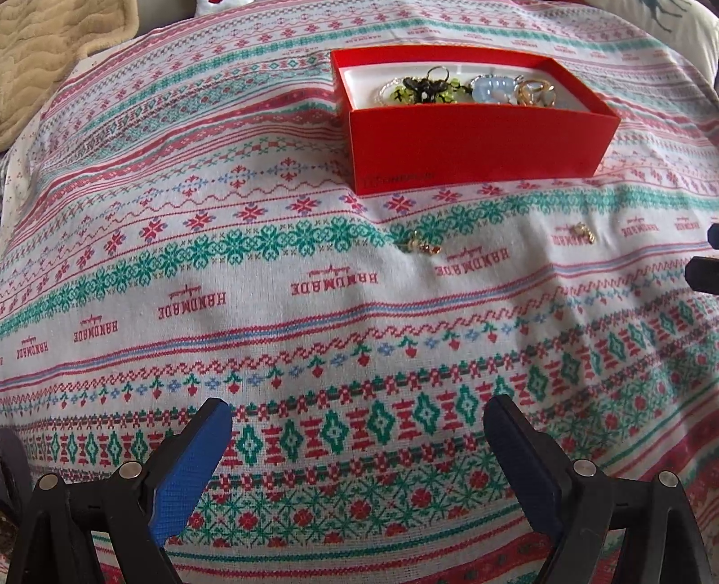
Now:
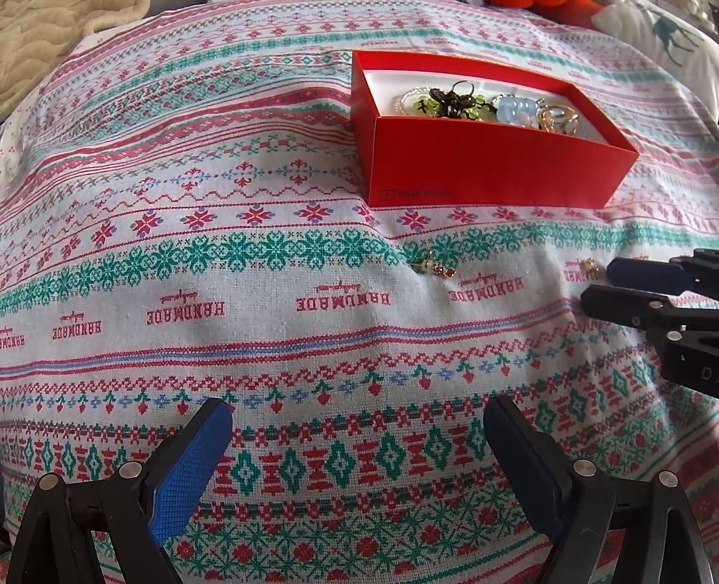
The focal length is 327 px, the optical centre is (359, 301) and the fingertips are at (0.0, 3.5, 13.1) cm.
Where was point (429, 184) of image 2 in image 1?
[411, 168]
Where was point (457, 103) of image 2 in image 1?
[429, 89]
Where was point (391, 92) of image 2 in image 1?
[370, 85]
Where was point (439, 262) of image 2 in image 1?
[424, 241]
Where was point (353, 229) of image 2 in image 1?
[340, 217]
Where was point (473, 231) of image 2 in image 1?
[456, 209]
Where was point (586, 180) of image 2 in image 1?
[570, 149]
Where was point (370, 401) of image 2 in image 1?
[359, 371]
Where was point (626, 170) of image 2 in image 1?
[611, 135]
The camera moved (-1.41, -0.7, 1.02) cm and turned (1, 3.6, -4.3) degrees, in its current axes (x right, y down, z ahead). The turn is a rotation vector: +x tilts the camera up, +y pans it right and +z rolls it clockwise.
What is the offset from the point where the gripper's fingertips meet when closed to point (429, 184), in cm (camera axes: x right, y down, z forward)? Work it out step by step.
In image 1: (411, 168)
Lens distortion: small
With the camera's turn undone = (411, 168) rotated by (-1, -3.6, 4.3) degrees = (399, 179)
Parallax in x = 399 − 429 = -30 px
Pixels from centre = 399 − 359 = 40 px
Depth = (focal length × move right − pixels from centre × move ahead) ÷ parallax = (327 × (-1.41) − 40 × 1.02) ÷ (-30) = (-461.07 − 40.8) ÷ (-30) = -501.87 ÷ (-30) = 16.7 cm
Right of the camera ≈ 3.8 cm
Down from the camera ≈ -6.3 cm
From the fingertips = (right, down, depth) − fingertips = (3.8, -6.3, 16.7) − (0.0, 3.5, 13.1) = (3.8, -9.8, 3.6) cm
Between the fingers? no
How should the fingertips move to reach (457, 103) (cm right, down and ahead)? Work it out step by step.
In image 1: (429, 89)
Lens distortion: large, but it mostly cancels out here
With the camera's turn undone = (429, 89) rotated by (-1, -3.6, 4.3) degrees = (422, 105)
Parallax in x = 422 − 457 = -35 px
Pixels from centre = 422 − 359 = 63 px
Depth = (focal length × move right − pixels from centre × move ahead) ÷ parallax = (327 × (-1.41) − 63 × 1.02) ÷ (-35) = (-461.07 − 64.26) ÷ (-35) = -525.33 ÷ (-35) = 15.0 cm
Right of the camera ≈ 5.3 cm
Down from the camera ≈ -10.8 cm
From the fingertips = (right, down, depth) − fingertips = (5.3, -10.8, 15.0) − (0.0, 3.5, 13.1) = (5.3, -14.3, 1.9) cm
Between the fingers? no
